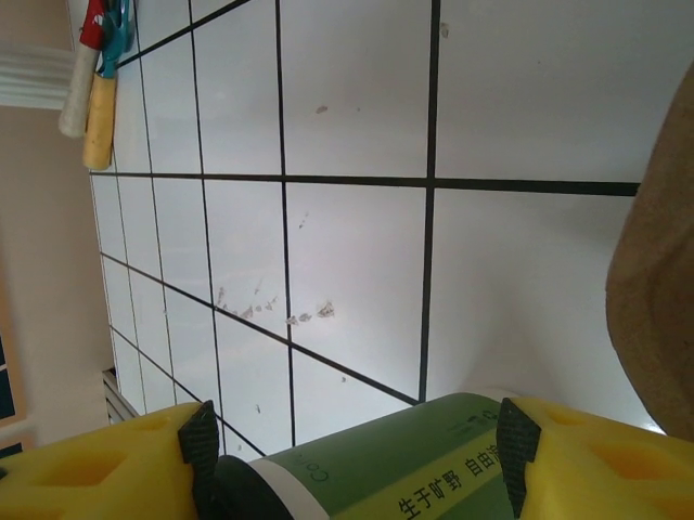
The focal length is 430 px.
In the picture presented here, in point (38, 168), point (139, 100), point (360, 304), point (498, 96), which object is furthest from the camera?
point (38, 168)

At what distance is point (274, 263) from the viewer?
0.263 metres

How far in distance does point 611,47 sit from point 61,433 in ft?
2.542

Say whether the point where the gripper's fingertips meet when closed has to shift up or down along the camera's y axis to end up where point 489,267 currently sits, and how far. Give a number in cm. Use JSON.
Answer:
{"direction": "up", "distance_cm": 3.3}

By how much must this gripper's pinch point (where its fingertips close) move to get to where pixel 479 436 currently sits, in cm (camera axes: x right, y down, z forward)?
(3.8, 1.7, 3.6)

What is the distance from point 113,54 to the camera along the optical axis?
38.1cm

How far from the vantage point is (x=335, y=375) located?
0.237 m

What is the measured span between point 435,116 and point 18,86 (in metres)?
0.437

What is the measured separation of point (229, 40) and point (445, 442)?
0.253m

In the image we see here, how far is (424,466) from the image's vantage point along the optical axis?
0.109m

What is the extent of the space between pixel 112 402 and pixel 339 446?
0.644 m

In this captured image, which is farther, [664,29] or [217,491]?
[664,29]

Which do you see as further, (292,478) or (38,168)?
(38,168)

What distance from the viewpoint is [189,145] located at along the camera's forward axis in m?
0.321

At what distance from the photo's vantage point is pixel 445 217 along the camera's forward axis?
170mm

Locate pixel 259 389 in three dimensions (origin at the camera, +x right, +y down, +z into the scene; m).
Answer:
(-0.062, 0.089, 0.303)

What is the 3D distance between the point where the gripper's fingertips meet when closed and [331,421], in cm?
16.5

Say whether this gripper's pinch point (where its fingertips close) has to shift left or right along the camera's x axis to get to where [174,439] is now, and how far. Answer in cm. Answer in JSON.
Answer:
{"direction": "left", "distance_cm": 3.2}

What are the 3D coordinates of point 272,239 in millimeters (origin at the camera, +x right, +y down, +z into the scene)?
(-45, -15, 260)

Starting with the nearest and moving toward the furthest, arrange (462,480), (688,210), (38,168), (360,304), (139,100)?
(688,210) → (462,480) → (360,304) → (139,100) → (38,168)

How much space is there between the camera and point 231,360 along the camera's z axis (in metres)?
0.328

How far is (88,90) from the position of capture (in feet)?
1.318

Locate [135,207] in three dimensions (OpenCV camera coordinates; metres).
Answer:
(-0.213, -0.058, 0.429)

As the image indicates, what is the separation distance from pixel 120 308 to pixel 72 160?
0.709 feet

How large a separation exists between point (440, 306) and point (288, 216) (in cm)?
10.7

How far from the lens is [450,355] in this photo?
17.9 cm

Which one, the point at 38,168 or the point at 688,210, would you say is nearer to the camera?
the point at 688,210
